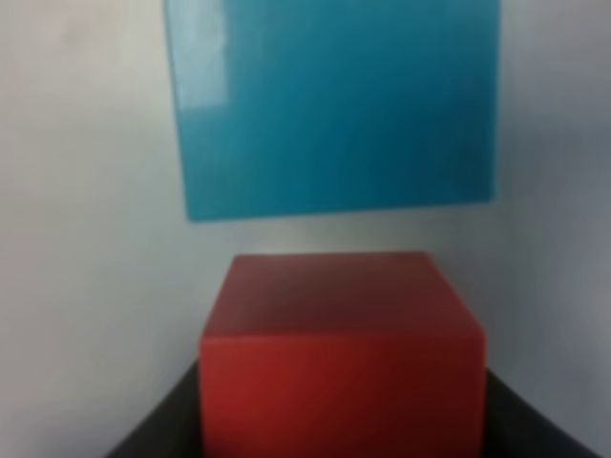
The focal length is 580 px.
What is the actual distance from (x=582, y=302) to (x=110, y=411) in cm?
8.8

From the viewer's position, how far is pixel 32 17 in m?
0.10

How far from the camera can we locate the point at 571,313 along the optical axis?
0.372 feet

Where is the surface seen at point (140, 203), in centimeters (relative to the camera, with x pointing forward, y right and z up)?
(10.4, -3.0, 0.5)

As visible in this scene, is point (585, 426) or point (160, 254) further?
point (160, 254)

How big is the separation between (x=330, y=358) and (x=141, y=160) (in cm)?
4.7

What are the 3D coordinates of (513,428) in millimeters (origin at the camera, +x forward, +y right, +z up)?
(102, 36, -35)

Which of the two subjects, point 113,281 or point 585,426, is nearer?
point 585,426

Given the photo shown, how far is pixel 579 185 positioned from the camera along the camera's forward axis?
0.11 m

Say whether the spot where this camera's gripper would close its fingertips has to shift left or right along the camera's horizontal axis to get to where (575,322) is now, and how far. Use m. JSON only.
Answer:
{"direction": "right", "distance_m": 0.049}

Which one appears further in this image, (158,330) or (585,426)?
(158,330)

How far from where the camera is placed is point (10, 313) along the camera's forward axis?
0.354 feet

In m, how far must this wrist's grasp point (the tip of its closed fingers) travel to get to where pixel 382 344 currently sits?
0.03

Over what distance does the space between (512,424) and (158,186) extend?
75mm

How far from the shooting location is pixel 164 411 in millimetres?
96

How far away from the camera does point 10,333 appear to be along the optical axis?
0.357ft

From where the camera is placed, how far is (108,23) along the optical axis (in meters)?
0.10

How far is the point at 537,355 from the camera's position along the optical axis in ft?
0.37

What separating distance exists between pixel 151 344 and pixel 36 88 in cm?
5.0

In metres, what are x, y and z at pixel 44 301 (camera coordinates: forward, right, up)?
(0.108, -0.048, -0.013)

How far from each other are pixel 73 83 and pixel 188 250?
34mm

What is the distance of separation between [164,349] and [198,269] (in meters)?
0.02

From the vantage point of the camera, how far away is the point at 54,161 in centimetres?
10.2

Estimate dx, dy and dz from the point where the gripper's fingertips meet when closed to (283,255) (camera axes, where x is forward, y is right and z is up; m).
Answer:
(-0.010, -0.007, 0.025)
